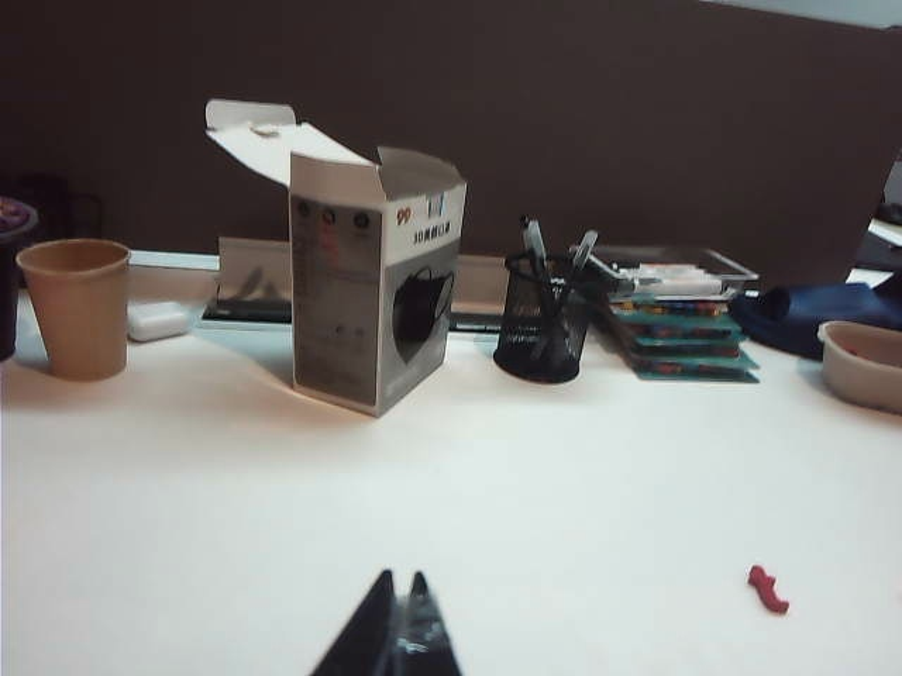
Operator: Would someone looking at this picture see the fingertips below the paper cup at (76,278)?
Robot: Yes
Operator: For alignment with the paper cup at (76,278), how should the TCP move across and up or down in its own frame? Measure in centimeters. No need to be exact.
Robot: Left 26 centimeters / down 10 centimeters
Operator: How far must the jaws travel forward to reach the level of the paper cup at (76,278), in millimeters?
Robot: Around 348 millimeters
